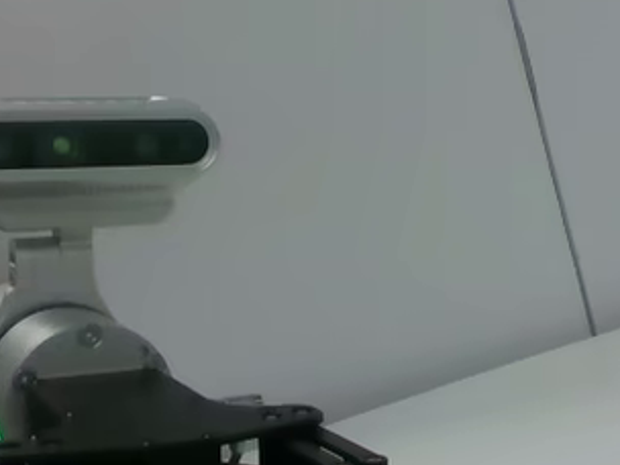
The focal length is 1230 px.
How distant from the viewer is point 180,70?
33.80 inches

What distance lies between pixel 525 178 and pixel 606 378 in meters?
0.18

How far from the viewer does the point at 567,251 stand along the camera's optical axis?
91.6 centimetres

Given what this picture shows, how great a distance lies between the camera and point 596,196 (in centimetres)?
91.5

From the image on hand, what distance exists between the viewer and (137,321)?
866mm

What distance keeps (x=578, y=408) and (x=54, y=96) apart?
404mm

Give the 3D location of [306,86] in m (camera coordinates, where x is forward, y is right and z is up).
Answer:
(0.874, -0.002, 0.103)

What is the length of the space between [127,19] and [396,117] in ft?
0.66

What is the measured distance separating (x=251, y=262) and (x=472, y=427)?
0.685ft

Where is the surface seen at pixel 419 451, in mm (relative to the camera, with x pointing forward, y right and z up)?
(738, 65, -131)

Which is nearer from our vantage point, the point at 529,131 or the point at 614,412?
the point at 614,412

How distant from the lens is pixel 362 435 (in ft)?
2.69

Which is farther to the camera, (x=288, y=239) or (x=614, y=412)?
(x=288, y=239)

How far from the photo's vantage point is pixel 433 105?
35.08 inches

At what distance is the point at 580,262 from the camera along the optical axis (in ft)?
3.01

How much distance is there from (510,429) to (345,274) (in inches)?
8.01

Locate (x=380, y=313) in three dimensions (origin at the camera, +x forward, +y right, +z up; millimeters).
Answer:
(895, 51, -59)

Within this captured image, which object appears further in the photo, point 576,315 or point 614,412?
point 576,315

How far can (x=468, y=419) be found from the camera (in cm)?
77.9

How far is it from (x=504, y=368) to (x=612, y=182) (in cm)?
16.2

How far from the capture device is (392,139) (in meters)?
0.89
